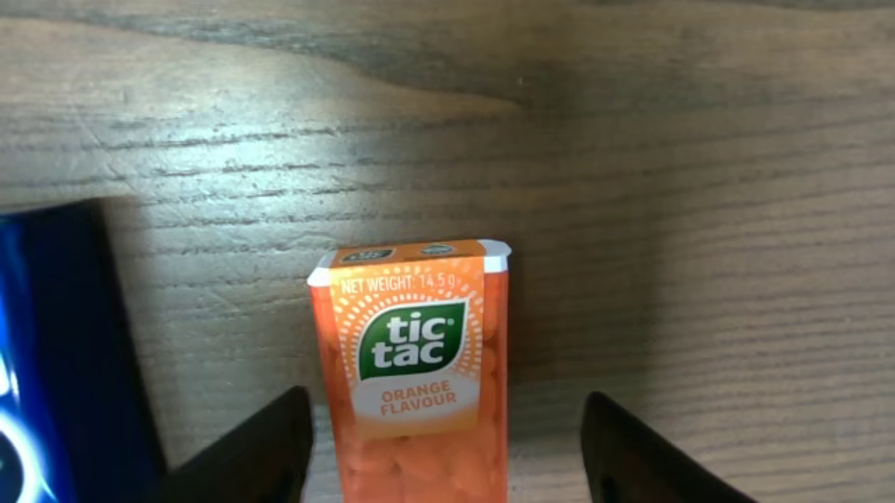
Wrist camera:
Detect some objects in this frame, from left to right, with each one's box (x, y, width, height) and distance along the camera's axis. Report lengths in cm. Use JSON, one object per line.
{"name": "blue box", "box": [0, 201, 165, 302], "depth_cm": 8.9}
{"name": "orange tic tac box", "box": [308, 239, 202, 264], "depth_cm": 8.4}

